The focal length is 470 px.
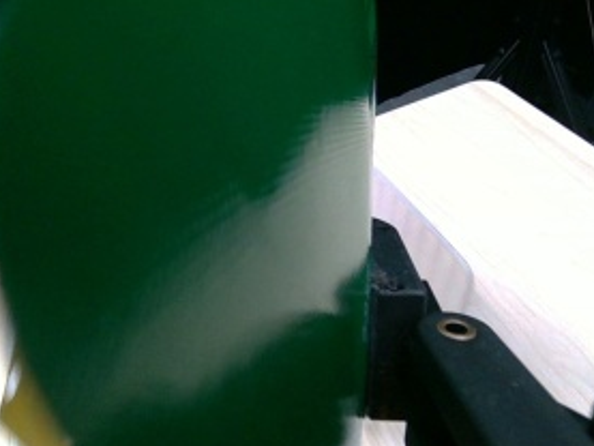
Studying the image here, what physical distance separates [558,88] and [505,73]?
0.149 meters

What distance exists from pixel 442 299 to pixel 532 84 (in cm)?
124.5

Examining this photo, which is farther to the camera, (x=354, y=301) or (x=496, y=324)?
(x=496, y=324)

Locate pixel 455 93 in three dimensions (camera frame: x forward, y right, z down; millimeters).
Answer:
(509, 175, -143)

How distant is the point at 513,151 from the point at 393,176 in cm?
11.8

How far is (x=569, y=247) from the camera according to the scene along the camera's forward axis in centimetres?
35.6

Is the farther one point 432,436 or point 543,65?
point 543,65

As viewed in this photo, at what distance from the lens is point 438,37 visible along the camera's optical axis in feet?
3.709

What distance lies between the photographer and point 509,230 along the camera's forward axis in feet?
1.229

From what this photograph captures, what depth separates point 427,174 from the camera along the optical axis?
0.429m

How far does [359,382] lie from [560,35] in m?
1.397

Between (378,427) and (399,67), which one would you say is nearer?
(378,427)

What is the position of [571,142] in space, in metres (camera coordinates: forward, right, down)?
(0.435, 0.259, -0.076)

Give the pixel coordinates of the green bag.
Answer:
[181,217]

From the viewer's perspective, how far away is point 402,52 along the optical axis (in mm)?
1109

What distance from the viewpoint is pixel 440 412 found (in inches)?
2.38

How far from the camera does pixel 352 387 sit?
0.258 ft

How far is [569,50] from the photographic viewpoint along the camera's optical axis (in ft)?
3.908
